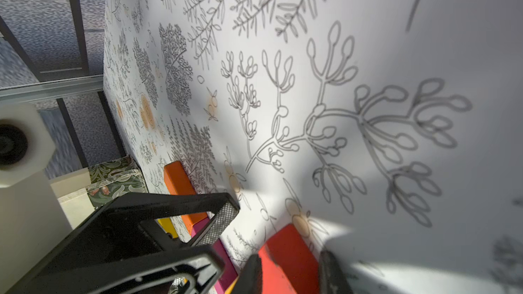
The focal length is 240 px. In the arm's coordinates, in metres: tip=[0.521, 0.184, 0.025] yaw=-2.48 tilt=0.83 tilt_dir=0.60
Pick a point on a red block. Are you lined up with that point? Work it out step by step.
Red block: pixel (289, 244)
Where the gripper would land, going straight down: (291, 264)
Gap right in the image ≈ -0.005 m
Gap up in the image ≈ 0.003 m
Image right, in the arm's axes = (cos(yaw), sin(yaw)) = (cos(-2.48), sin(-2.48)) = (-0.789, -0.614)
Image up, in the arm's axes = (-sin(yaw), cos(yaw)) = (0.614, -0.789)
Move = gap right × image right + gap up × image up = -0.005 × (-0.789, -0.614) + 0.003 × (0.614, -0.789) = (0.006, 0.001) m
Goal = tip + move = (0.521, 0.184) + (0.006, 0.001) = (0.527, 0.185) m
Length of the move = √(0.006² + 0.001²) = 0.006 m
Lined up (within 0.02 m)? 0.006 < 0.02, so yes
